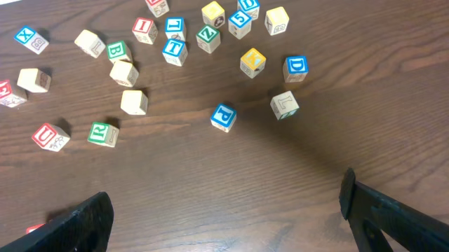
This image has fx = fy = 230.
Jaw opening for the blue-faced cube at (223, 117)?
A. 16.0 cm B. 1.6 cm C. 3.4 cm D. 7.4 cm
C
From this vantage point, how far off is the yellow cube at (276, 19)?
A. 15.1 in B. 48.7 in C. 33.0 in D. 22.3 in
A
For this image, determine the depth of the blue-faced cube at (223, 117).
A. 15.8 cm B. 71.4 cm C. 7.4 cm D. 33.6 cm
D
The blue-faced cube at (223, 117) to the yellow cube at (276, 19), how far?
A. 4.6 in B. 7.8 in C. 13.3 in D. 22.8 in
B
